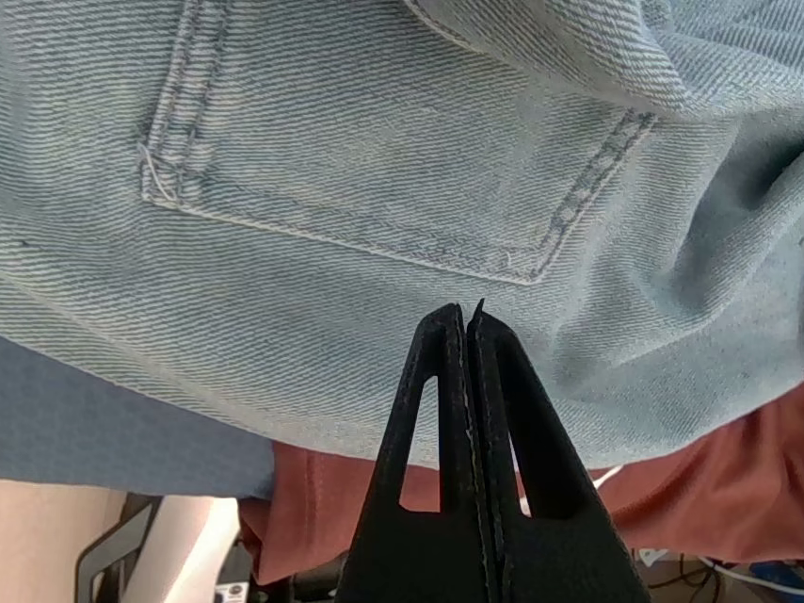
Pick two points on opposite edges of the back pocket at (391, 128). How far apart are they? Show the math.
Physical span ≈ 11.4 cm
Edge pixels: (167, 79), (609, 176)
Apparent span = √((609 − 167)² + (176 − 79)²) = 453 px
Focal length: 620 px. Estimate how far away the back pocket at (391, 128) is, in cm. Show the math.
Depth = focal length × physical span / apparent span = 620 × 11.4 / 453 = 15.6 cm
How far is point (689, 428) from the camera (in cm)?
23.4
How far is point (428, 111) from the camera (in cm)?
14.7
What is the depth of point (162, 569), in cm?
67.6
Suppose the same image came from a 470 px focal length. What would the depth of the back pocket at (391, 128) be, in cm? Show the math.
Depth = focal length × physical span / apparent span = 470 × 11.4 / 453 = 11.8 cm
